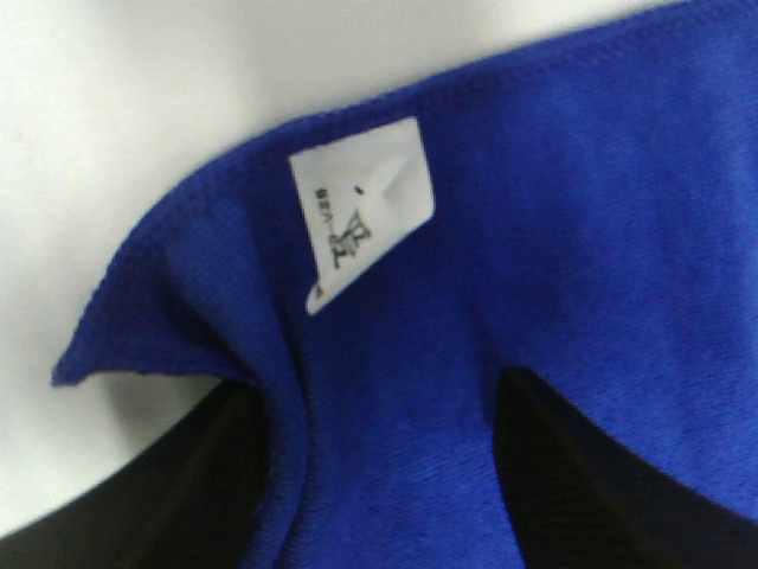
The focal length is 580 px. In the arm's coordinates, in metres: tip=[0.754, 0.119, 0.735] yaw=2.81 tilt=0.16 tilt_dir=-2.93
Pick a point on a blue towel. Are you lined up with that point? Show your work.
Blue towel: at (585, 251)
Spot straight below the gripper: (372, 400)
Gap right in the image ≈ 0.046 m
Gap up in the image ≈ 0.033 m
Image right, in the arm's axes = (cos(yaw), sin(yaw)) = (cos(2.81), sin(2.81)) = (-0.946, 0.326)
Image up, in the arm's axes = (-sin(yaw), cos(yaw)) = (-0.326, -0.946)
Move = gap right · image right + gap up · image up = 0.046 · (-0.946, 0.326) + 0.033 · (-0.326, -0.946) = (-0.054, -0.016) m
Goal = tip + move = (0.754, 0.119) + (-0.054, -0.016) = (0.700, 0.103) m
Length of the move = √((-0.054)² + (-0.016)²) = 0.056 m
Lined up (within 0.02 m)? 0.056 ≥ 0.02, so no
